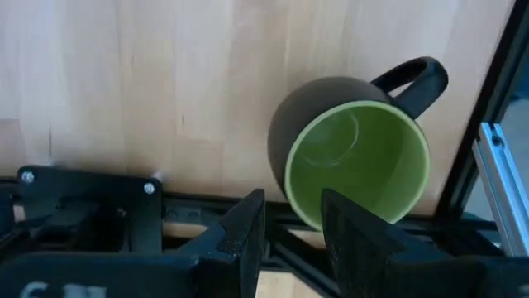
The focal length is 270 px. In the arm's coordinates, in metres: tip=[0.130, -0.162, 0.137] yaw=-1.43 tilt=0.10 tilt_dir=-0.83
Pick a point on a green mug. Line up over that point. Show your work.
Green mug: at (348, 145)
Going straight down, the gripper lands at: (278, 163)
Offset right in the picture: about 0.073 m
Offset up in the picture: about -0.013 m, ignoring height (the point only appears above the landing spot because of the viewpoint)
Picture right, in the arm's axes = (cos(yaw), sin(yaw)) = (cos(-1.43), sin(-1.43)) = (0.140, -0.990)
Picture up, in the arm's axes = (-sin(yaw), cos(yaw)) = (0.990, 0.140)
Move = offset right * picture right + offset up * picture up = 0.073 * (0.140, -0.990) + (-0.013) * (0.990, 0.140) = (-0.003, -0.074) m
Goal = tip + move = (0.130, -0.162) + (-0.003, -0.074) = (0.127, -0.236) m
Length of the move = sqrt((-0.003)^2 + (-0.074)^2) = 0.074 m
Lined up already (within 0.02 m)? 0.074 >= 0.02, so no
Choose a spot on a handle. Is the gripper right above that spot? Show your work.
Handle: at (423, 71)
Going straight down, the gripper lands at: (278, 163)
Offset right in the picture: about 0.091 m
Offset up in the picture: about 0.050 m
Picture right, in the arm's axes = (cos(yaw), sin(yaw)) = (cos(-1.43), sin(-1.43)) = (0.140, -0.990)
Picture up, in the arm's axes = (-sin(yaw), cos(yaw)) = (0.990, 0.140)
Move = offset right * picture right + offset up * picture up = 0.091 * (0.140, -0.990) + 0.050 * (0.990, 0.140) = (0.062, -0.083) m
Goal = tip + move = (0.130, -0.162) + (0.062, -0.083) = (0.192, -0.245) m
Length of the move = sqrt(0.062^2 + (-0.083)^2) = 0.104 m
Lined up (within 0.02 m)? 0.104 >= 0.02, so no
